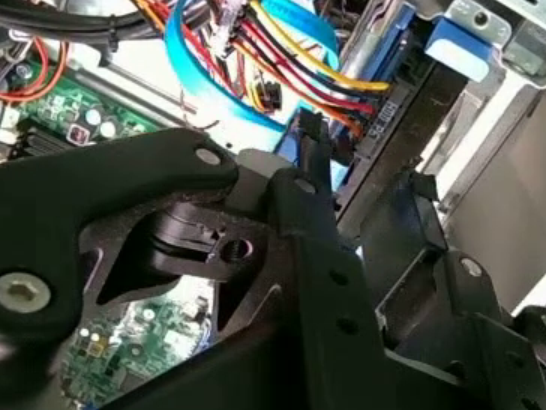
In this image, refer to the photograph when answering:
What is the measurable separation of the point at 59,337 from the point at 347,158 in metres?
0.117

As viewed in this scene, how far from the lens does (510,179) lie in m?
0.280

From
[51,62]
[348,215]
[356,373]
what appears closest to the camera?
[356,373]

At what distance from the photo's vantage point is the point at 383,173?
0.577 ft

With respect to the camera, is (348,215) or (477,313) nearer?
(477,313)

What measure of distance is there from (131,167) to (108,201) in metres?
0.011

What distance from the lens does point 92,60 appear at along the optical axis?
0.326m

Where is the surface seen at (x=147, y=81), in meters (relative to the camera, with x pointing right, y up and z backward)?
(-0.067, 0.067, -0.330)

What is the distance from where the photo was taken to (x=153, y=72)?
12.89 inches

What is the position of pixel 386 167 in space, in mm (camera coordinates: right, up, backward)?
(34, 11, -175)

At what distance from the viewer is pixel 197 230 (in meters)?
0.107

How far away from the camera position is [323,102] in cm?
16.3

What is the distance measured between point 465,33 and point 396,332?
7.9 centimetres

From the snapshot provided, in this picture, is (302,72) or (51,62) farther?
(51,62)

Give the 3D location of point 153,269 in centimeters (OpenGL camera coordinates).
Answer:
(-2.1, -1.1, -10.6)

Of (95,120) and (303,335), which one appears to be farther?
(95,120)

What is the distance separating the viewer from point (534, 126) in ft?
0.919

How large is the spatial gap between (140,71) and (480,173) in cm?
19.6

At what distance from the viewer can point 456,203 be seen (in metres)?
0.337

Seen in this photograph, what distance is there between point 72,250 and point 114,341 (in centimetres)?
35.0

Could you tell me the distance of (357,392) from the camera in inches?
2.80

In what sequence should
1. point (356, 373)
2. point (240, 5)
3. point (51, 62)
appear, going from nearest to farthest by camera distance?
point (356, 373) < point (240, 5) < point (51, 62)

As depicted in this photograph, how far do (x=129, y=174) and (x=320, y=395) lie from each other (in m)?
0.046
